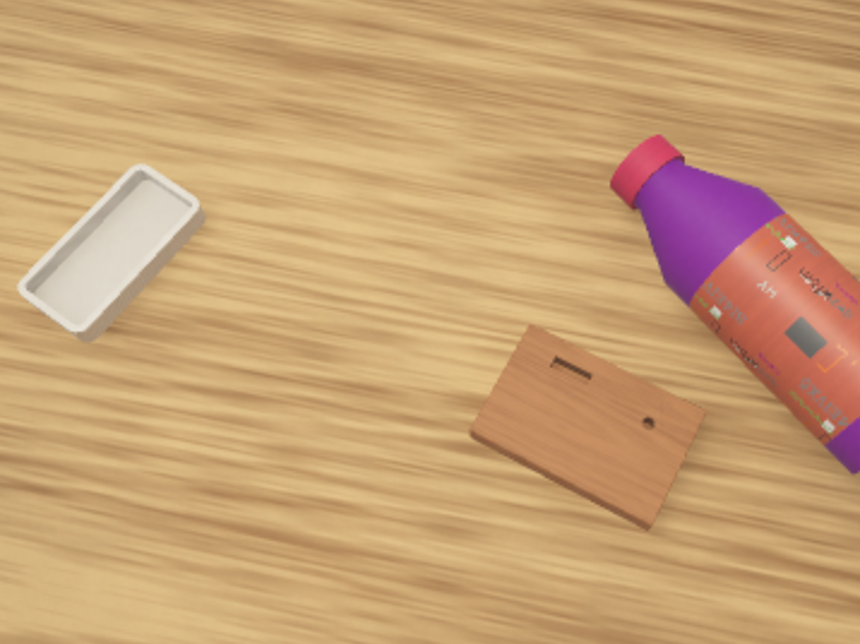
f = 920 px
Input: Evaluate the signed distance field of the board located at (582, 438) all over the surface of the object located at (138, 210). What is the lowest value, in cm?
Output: 15
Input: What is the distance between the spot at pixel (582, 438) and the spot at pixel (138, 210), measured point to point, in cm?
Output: 22
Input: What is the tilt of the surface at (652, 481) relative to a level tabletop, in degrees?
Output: 0
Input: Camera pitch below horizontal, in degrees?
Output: 66
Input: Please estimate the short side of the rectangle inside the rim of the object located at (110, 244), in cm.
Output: 3
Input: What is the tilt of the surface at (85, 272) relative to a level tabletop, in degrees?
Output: 0
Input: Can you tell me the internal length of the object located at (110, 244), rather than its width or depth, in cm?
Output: 7
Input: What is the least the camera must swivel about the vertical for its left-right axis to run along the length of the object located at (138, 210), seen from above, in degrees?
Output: 54
